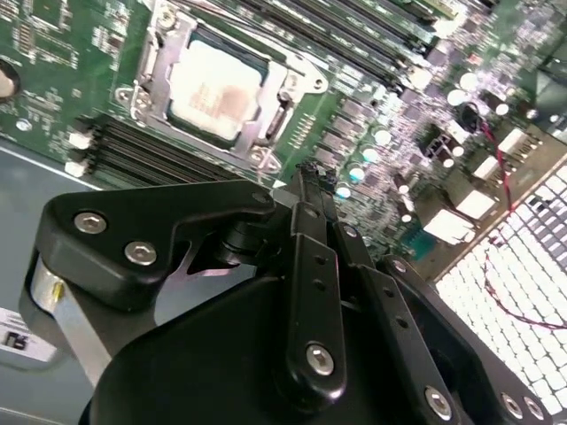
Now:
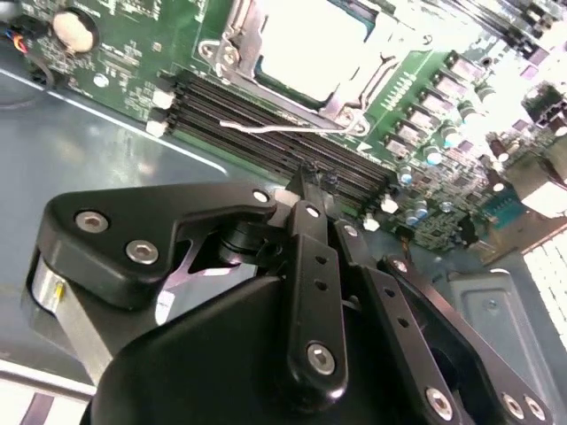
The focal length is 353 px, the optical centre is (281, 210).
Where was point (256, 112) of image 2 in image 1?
[173, 152]
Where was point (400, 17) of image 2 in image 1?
[290, 65]
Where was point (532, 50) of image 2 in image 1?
[402, 91]
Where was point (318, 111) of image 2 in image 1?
[229, 150]
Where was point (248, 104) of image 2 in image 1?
[164, 144]
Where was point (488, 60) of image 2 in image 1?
[375, 102]
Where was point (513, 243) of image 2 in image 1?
[427, 272]
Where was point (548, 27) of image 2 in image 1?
[412, 72]
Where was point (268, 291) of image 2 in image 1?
on the gripper
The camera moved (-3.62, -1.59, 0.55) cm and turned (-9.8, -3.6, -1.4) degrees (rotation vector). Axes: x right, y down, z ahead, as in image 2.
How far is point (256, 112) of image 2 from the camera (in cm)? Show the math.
Same point in image 1: (173, 152)
Lens distortion: small
Without the rotation = (173, 152) rotated by (9.8, 3.6, 1.4) degrees = (195, 87)
Shift in x = 195 - 256 = -61 px
Pixels from centre = 195 - 281 = -86 px
Depth = (focal length × move right - pixels from centre × move ahead) / shift = (353 × (-3.62) - (-86) × 0.55) / (-61) = (-1277.86 - (-47.3)) / (-61) = -1230.56 / (-61) = 20.2 cm
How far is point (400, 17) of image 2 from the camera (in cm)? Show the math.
Same point in image 1: (290, 65)
Lens distortion: small
Without the rotation = (290, 65) rotated by (9.8, 3.6, 1.4) degrees = (319, -12)
Shift in x = 319 - 400 = -81 px
Pixels from centre = 319 - 281 = 38 px
Depth = (focal length × move right - pixels from centre × move ahead) / shift = (353 × (-3.62) - 38 × 0.55) / (-81) = (-1277.86 - 20.9) / (-81) = -1298.76 / (-81) = 16.0 cm
